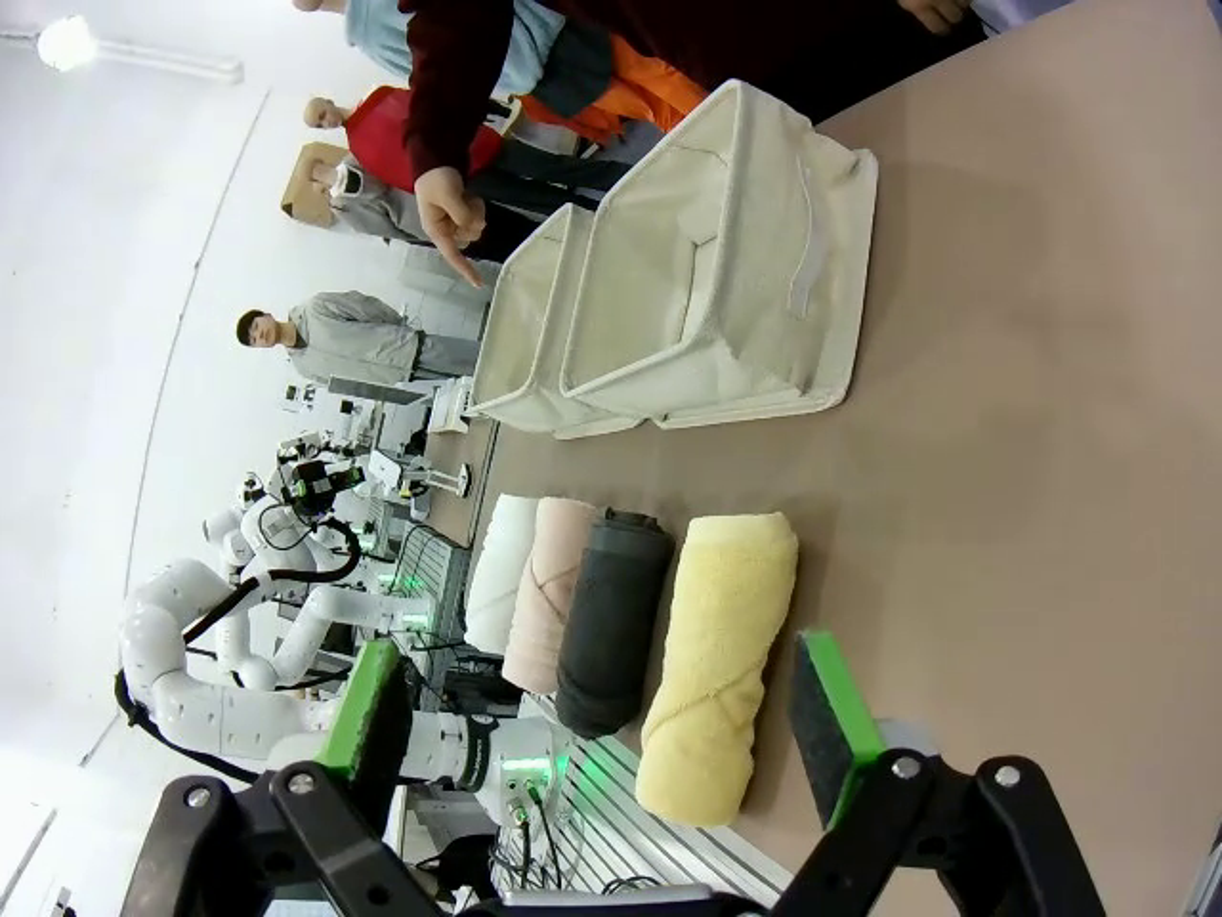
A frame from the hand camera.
Query: Ignore everything else; how wide is the yellow towel at (720, 660)?
Result: 70 mm.
